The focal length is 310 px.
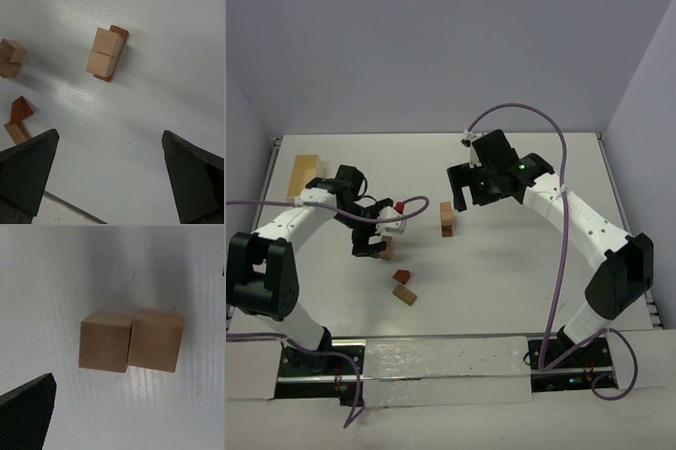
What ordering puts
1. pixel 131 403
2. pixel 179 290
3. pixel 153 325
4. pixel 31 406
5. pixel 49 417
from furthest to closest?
pixel 131 403 → pixel 179 290 → pixel 153 325 → pixel 49 417 → pixel 31 406

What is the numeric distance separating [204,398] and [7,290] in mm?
157

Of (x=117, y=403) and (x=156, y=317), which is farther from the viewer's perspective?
(x=117, y=403)

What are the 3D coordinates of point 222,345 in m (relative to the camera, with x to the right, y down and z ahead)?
(0.075, 0.005, 0.206)

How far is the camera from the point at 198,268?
0.640 feet

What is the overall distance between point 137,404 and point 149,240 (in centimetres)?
11.5

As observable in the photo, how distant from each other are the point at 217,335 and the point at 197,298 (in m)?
0.029

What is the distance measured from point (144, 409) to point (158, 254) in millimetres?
111

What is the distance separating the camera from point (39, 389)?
136 mm

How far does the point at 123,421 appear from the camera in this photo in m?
0.235

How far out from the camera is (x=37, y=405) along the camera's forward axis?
13.3 centimetres

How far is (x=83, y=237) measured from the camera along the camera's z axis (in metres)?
0.204

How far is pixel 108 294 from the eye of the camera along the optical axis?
211mm

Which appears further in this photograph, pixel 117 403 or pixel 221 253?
pixel 117 403

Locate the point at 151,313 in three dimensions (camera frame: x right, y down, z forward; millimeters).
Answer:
(26, -16, 203)

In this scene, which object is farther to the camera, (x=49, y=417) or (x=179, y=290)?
(x=179, y=290)

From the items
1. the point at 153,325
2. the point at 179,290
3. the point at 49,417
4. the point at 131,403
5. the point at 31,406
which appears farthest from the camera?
the point at 131,403

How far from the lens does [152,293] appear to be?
8.07 inches

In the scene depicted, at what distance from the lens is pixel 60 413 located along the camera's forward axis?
0.243m

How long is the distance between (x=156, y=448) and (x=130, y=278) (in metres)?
0.131

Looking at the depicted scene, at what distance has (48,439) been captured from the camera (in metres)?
0.252

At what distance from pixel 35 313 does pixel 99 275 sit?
0.053 meters

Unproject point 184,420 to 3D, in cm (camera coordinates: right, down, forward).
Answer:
(5.4, 6.1, 22.6)
